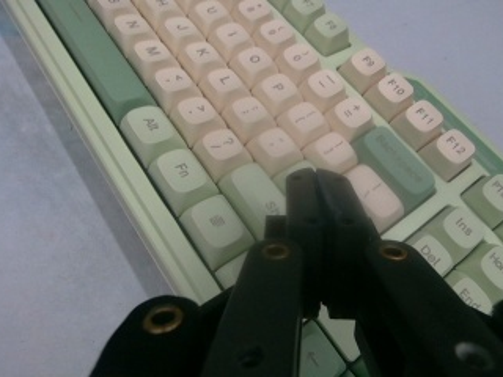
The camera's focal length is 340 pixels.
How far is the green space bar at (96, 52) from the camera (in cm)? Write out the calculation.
Actual size ~ 1.8 cm
Opposite edges: (77, 64), (113, 42)
Size in the image = sqrt((113 - 77)**2 + (64 - 42)**2) = 42 px
Distance from the camera = focal length * actual size / size in the image = 340 * 1.8 / 42 = 14.6 cm
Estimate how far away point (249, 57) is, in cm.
15.6
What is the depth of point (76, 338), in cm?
11.4
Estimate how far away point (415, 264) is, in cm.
6.8
